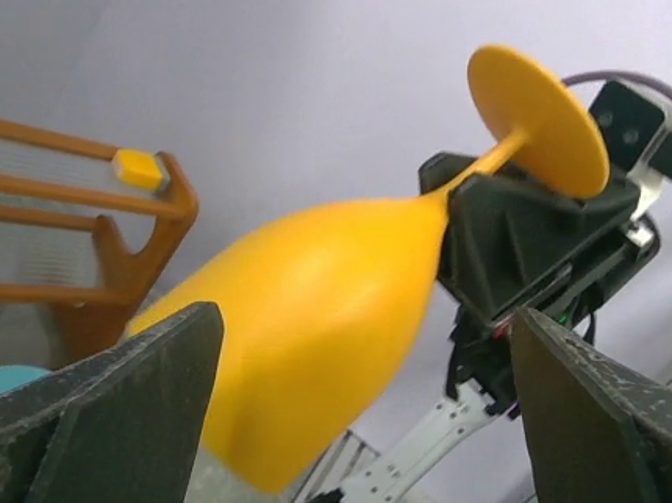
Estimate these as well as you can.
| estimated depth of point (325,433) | 8.0 inches |
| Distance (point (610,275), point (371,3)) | 24.4 inches |
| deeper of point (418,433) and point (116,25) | point (116,25) |
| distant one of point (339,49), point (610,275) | point (339,49) |
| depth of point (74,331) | 32.1 inches |
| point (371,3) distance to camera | 33.4 inches |
